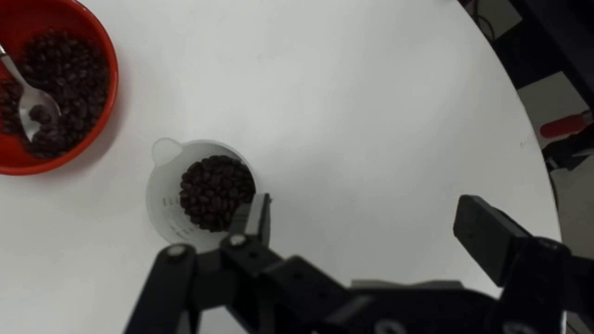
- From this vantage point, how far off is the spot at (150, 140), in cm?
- ~34.7 cm.
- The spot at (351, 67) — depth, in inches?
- ~13.7 in.
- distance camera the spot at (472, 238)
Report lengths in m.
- ~0.146 m.
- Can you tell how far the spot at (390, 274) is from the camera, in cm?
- ~33.9 cm.
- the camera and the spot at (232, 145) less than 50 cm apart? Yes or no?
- Yes.
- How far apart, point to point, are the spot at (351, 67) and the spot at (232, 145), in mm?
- ~145 mm.
